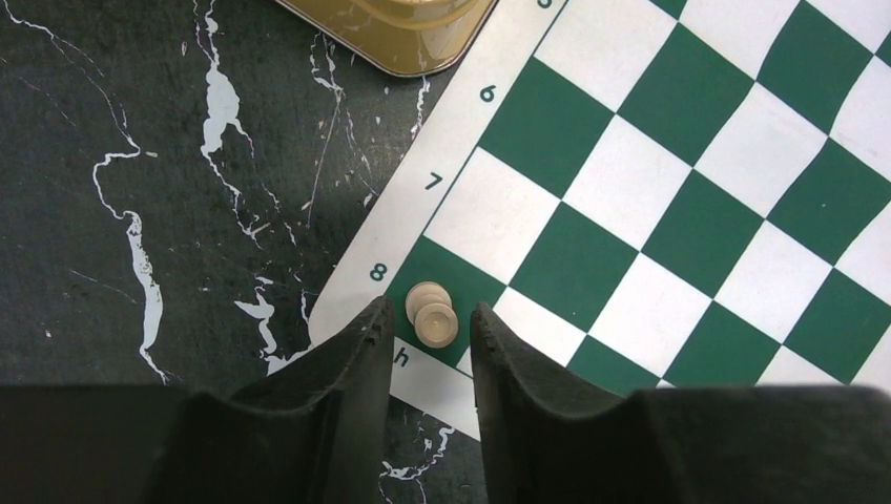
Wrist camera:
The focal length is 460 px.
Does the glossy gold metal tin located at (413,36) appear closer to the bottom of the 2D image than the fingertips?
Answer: No.
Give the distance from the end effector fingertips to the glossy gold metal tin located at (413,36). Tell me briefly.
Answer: Estimated at 8.2 cm.
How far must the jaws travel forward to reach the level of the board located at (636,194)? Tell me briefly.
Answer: Something like 4.3 cm.
